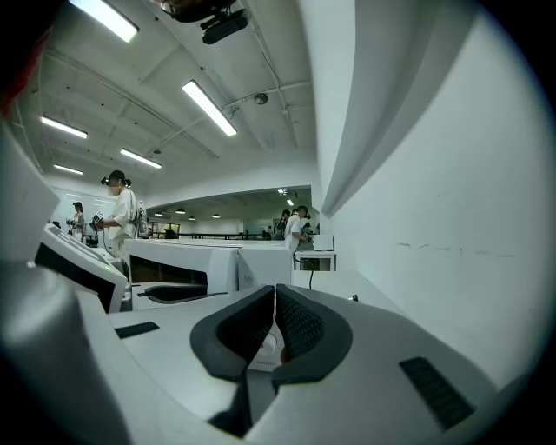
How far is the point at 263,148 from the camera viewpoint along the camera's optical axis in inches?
117.22

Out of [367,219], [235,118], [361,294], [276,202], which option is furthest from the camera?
[276,202]

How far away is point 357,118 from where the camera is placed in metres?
0.40

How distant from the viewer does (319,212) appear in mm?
2694

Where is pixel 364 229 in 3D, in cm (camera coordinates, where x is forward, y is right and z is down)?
(75.2, 56.4, 6.0)

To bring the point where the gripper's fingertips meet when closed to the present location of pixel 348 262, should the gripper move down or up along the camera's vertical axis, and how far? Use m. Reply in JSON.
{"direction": "down", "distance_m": 0.334}

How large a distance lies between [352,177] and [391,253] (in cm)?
68.9

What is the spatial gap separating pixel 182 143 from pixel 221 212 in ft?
8.94

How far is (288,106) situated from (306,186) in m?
1.62

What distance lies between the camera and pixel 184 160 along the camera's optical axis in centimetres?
370.7

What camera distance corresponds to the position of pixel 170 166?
155.25 inches

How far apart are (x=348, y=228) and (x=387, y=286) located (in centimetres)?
75.2

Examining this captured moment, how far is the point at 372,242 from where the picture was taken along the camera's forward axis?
0.63 meters

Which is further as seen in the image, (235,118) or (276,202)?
(276,202)

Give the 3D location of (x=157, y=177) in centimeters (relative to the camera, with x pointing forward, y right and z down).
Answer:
(443.6, -520.6, -187.9)

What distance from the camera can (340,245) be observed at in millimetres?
1520

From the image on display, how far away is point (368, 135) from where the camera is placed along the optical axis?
1.568 ft

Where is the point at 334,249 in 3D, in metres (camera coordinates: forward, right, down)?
(1.901, 0.881, 0.450)

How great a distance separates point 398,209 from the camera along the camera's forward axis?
0.39 m

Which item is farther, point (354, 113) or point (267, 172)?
point (267, 172)

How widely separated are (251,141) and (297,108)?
1.56 m

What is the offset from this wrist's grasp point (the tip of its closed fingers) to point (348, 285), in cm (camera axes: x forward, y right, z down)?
(51.6, 40.0, 30.1)

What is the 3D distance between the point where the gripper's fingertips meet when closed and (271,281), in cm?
8.5

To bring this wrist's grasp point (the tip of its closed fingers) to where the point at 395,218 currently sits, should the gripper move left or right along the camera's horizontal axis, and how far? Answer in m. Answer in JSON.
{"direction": "right", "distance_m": 0.468}

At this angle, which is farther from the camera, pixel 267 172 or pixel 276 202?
pixel 276 202

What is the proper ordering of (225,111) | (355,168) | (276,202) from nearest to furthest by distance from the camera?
1. (355,168)
2. (225,111)
3. (276,202)

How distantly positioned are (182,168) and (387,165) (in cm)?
547.0
